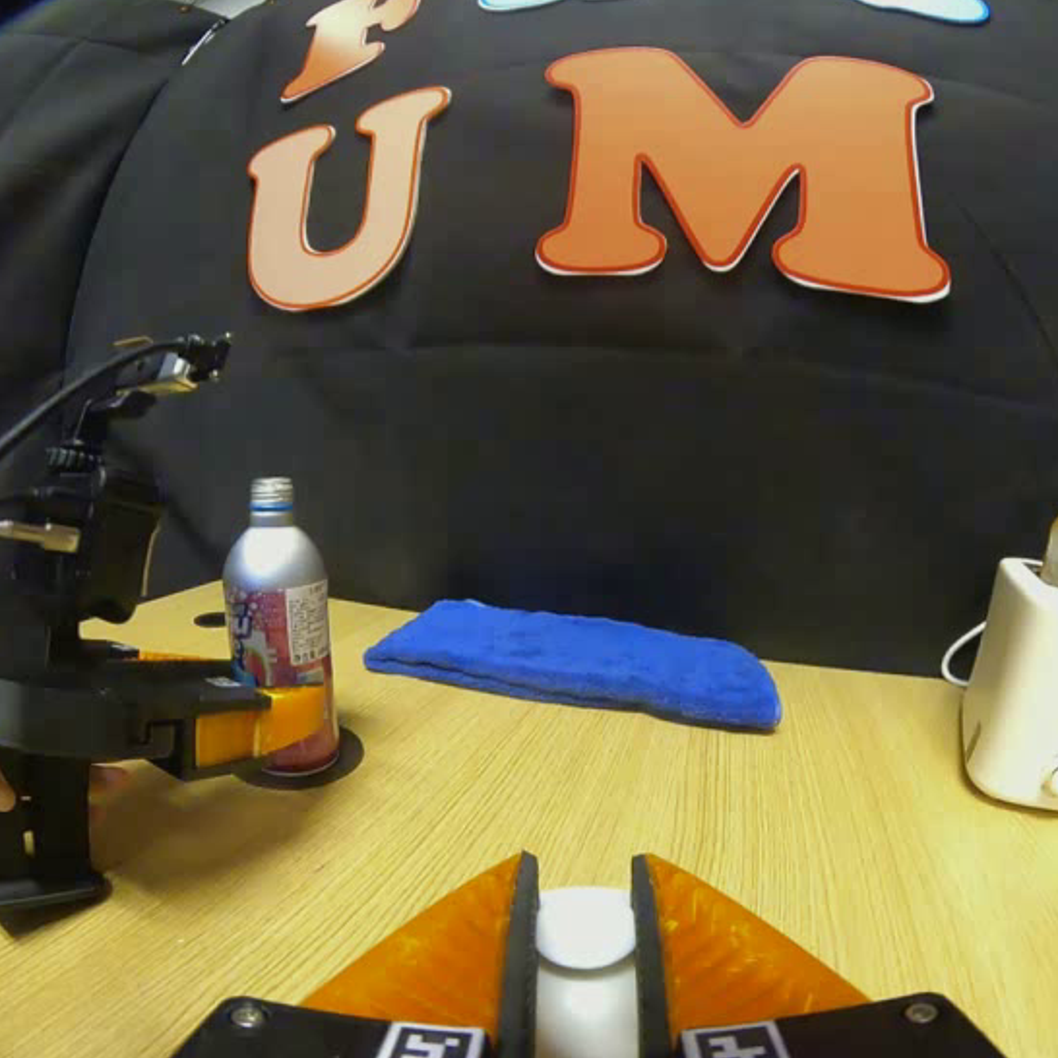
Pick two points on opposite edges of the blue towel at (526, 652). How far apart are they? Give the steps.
Physical size ≈ 36.6 cm
Edges: (392, 633), (773, 689)
Apparent size = √((773 - 392)² + (689 - 633)²) = 385 px
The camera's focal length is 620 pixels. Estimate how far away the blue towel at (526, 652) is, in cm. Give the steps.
Distance from the camera = focal length × physical size / apparent size = 620 × 36.6 / 385 = 58.9 cm
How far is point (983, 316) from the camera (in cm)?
42.0
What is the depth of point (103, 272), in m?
0.768
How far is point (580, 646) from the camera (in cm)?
59.6
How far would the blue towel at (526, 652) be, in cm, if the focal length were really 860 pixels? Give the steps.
Distance from the camera = focal length × physical size / apparent size = 860 × 36.6 / 385 = 81.8 cm
